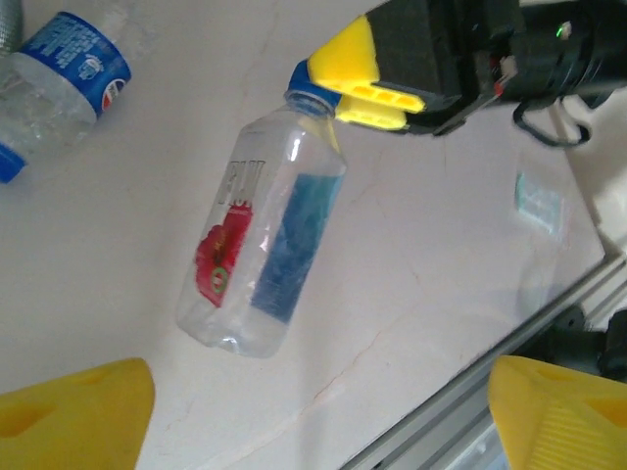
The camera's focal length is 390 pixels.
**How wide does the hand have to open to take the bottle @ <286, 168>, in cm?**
About 6.0 centimetres across.

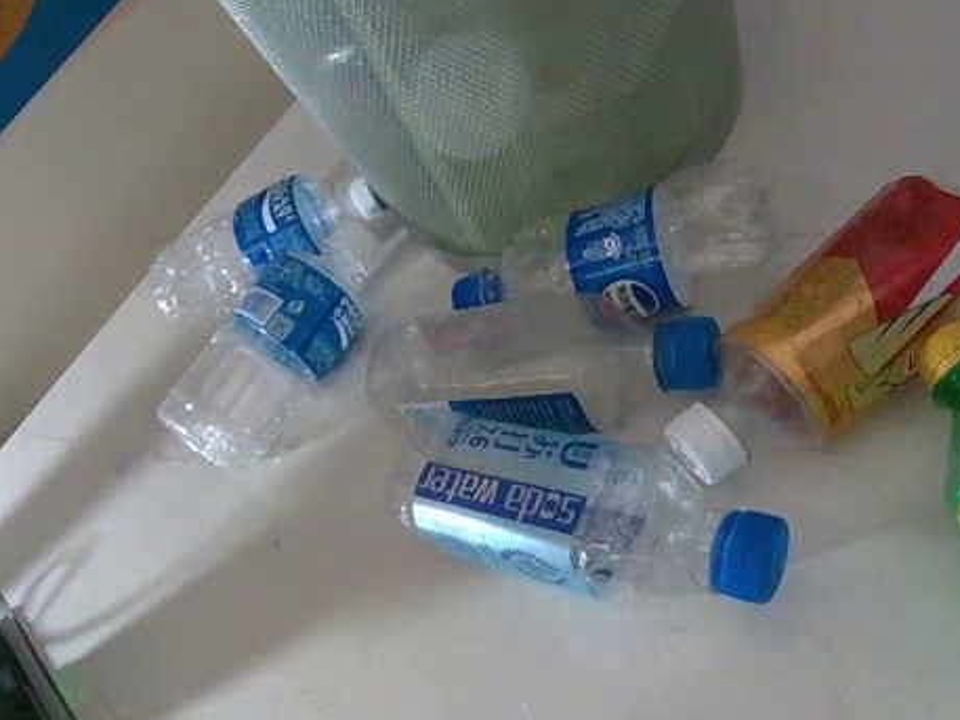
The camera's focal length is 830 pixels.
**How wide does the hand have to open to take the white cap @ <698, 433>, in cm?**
About 2.9 centimetres across.

